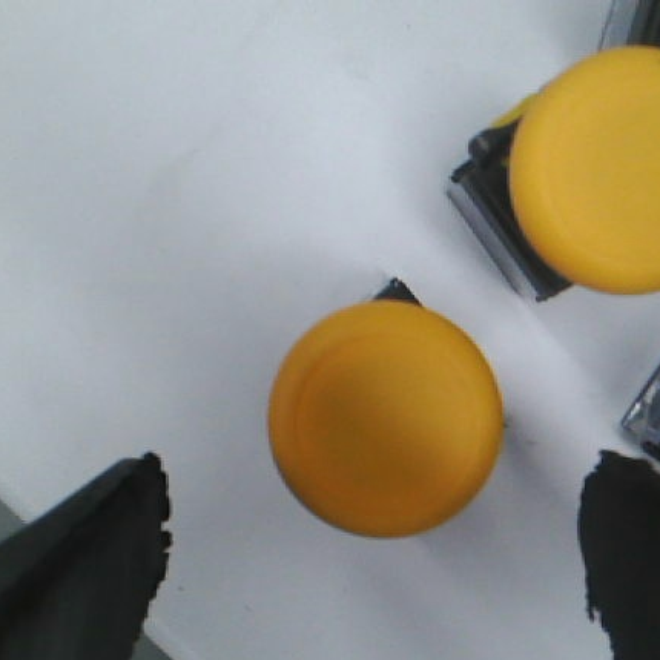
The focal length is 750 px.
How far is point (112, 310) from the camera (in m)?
0.192
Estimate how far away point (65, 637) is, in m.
0.084
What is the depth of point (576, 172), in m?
0.119
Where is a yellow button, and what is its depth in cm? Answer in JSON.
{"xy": [631, 152], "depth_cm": 11.9}
